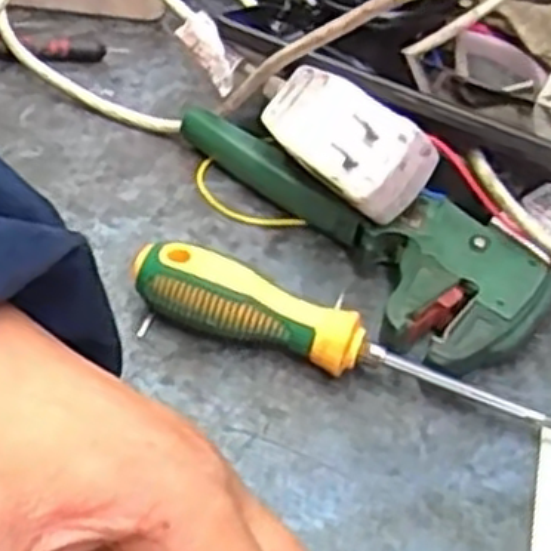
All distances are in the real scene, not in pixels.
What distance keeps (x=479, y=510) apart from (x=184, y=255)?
0.441 feet

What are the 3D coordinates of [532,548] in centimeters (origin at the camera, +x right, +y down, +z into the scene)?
(8.2, 8.7, 32.1)

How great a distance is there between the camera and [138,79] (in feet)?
1.57

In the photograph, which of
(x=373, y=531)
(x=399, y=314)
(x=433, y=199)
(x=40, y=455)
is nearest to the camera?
(x=40, y=455)

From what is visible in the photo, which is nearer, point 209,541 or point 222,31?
point 209,541

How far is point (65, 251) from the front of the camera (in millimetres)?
269

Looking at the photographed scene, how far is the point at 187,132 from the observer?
0.44m

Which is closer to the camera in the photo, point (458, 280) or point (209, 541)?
point (209, 541)

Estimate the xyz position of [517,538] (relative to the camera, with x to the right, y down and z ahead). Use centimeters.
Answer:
(7.8, 8.5, 32.5)

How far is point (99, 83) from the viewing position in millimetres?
475

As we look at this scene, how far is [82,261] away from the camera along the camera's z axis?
0.28 m

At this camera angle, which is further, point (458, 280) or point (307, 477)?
point (458, 280)

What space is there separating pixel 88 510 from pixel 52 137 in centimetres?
24.4

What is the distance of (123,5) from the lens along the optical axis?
502 mm

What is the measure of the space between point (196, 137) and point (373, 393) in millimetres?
147

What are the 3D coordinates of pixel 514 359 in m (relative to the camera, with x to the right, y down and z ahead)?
(0.090, 0.031, 0.370)

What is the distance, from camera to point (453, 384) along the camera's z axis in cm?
35.1

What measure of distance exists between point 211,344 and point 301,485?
0.07 metres

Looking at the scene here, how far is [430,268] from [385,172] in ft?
0.14

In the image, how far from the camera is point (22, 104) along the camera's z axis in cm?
45.7

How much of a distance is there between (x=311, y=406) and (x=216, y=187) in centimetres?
12.1

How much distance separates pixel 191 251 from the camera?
1.179ft

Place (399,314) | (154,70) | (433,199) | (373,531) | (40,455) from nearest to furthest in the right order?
(40,455), (373,531), (399,314), (433,199), (154,70)
